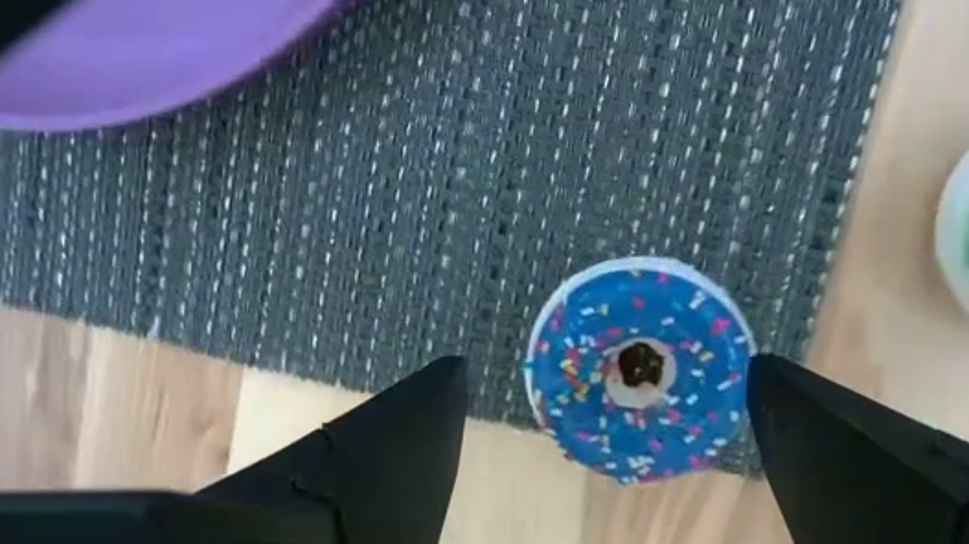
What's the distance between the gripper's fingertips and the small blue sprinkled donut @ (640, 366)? Around 0.3 inches
